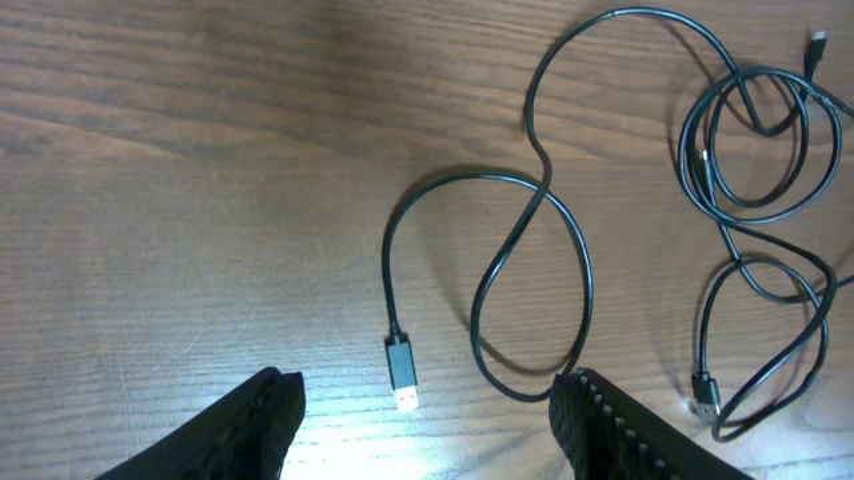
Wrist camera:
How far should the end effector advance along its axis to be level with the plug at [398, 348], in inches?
5.1 in
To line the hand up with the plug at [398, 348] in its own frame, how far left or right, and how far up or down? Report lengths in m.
Left by 0.018 m, down by 0.097 m
